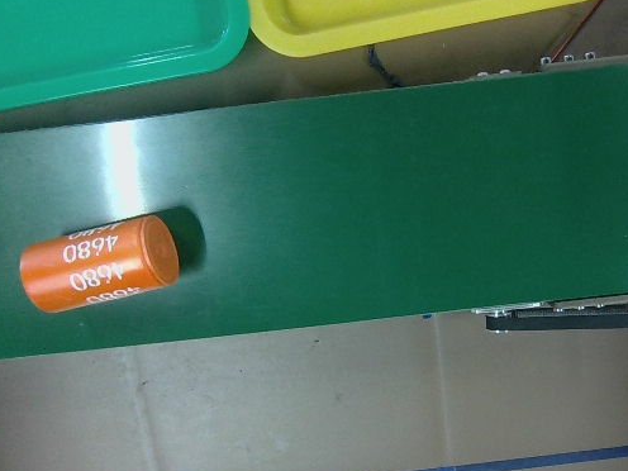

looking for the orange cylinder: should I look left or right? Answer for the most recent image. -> Left.
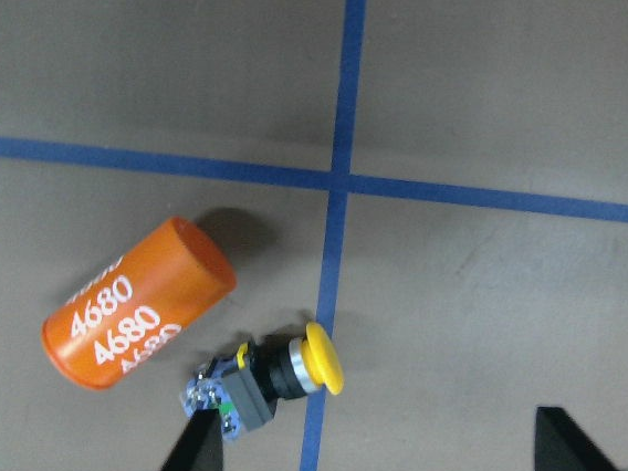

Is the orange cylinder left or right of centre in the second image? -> Left.
